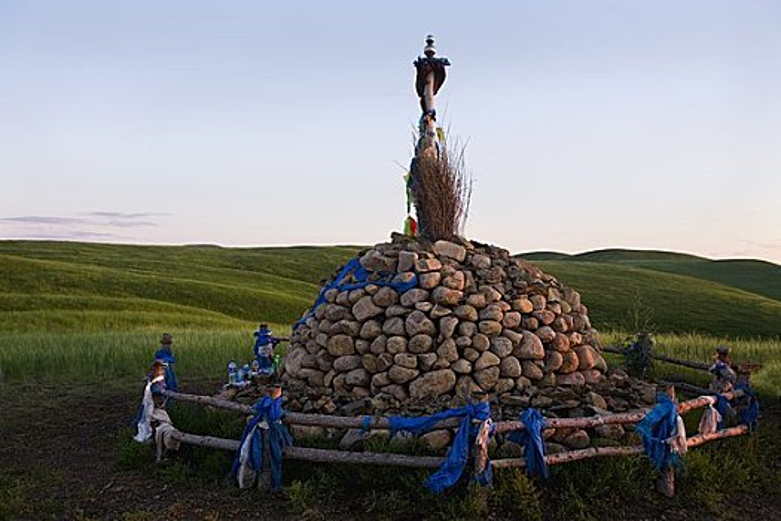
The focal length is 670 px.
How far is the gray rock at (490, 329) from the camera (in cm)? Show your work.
Edges: (478, 328), (502, 328)
Actual size ~ 29.5 cm
Apparent size = 502 - 478 = 24 px
Distance from the camera = focal length * actual size / apparent size = 670 * 29.5 / 24 = 823.5 cm
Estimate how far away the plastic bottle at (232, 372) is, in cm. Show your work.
Edges: (232, 360), (232, 384)
Actual size ~ 38.4 cm
Apparent size = 384 - 360 = 24 px
Distance from the camera = focal length * actual size / apparent size = 670 * 38.4 / 24 = 1072.0 cm
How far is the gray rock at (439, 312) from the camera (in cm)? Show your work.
Edges: (429, 314), (451, 310)
Actual size ~ 28.6 cm
Apparent size = sqrt((451 - 429)**2 + (314 - 310)**2) = 22 px
Distance from the camera = focal length * actual size / apparent size = 670 * 28.6 / 22 = 871.0 cm
